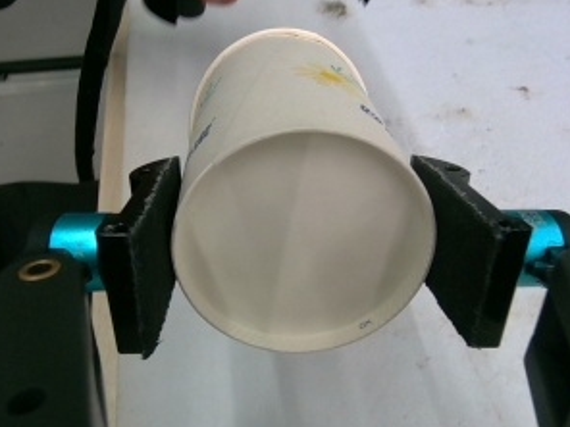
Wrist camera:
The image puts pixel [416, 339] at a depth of 17.8 centimetres.
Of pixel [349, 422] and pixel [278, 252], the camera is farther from pixel [349, 422].
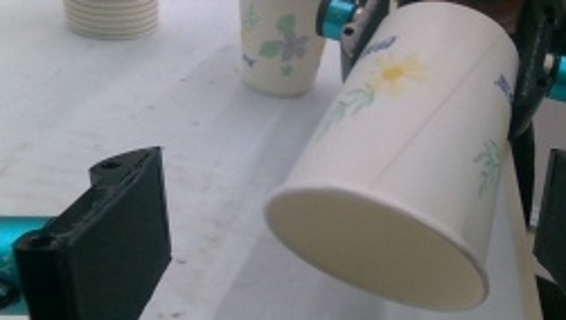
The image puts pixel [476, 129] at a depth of 13.2 centimetres.
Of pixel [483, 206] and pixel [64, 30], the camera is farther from pixel [64, 30].
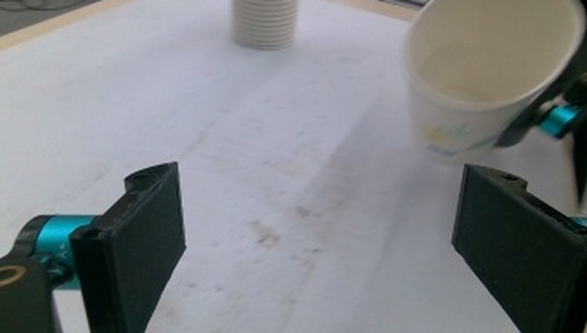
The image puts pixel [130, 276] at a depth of 7.1 centimetres.
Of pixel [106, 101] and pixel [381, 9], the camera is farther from pixel [381, 9].
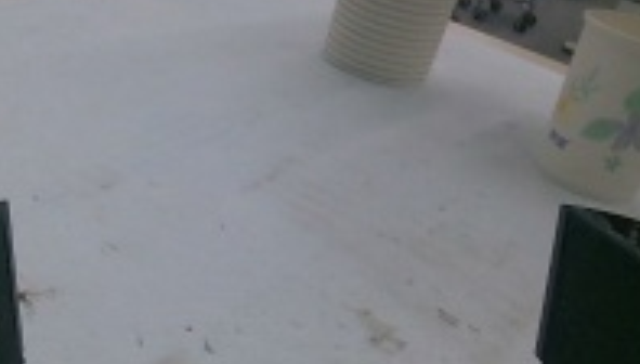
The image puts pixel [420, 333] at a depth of 24.5 centimetres.
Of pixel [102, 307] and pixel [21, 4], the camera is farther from pixel [21, 4].
